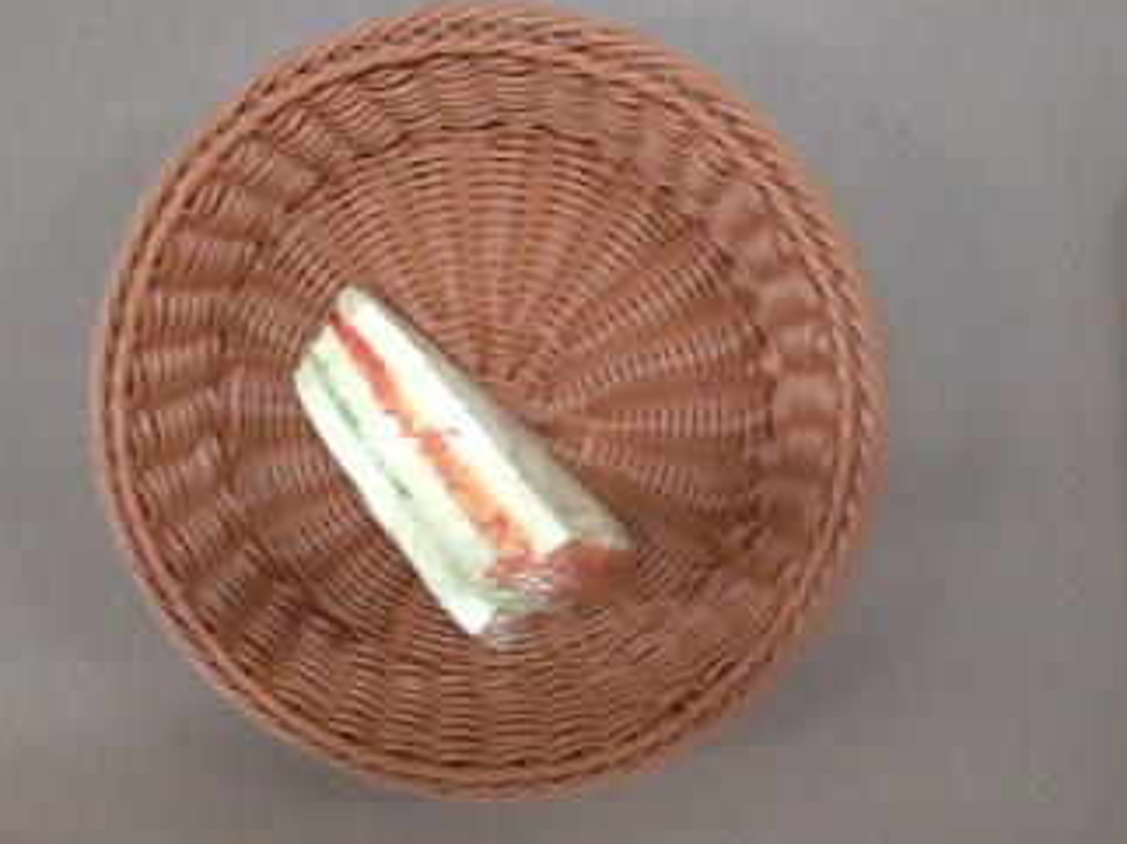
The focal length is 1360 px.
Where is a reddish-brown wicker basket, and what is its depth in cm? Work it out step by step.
Pixel: (239, 222)
Opposite edges: (232, 102), (743, 706)
Size in the image = √((743 − 232)² + (706 − 102)²) = 791 px
Actual size ≈ 29.0 cm
Depth = focal length × actual size / size in the image = 1360 × 29.0 / 791 = 49.9 cm
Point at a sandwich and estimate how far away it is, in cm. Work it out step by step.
Pixel: (456, 471)
Opposite edges: (381, 526), (498, 410)
Size in the image = √((498 − 381)² + (526 − 410)²) = 165 px
Actual size ≈ 5.7 cm
Depth = focal length × actual size / size in the image = 1360 × 5.7 / 165 = 47.0 cm
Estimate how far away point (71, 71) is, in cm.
52.4
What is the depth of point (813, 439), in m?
0.52
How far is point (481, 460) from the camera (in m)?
0.46
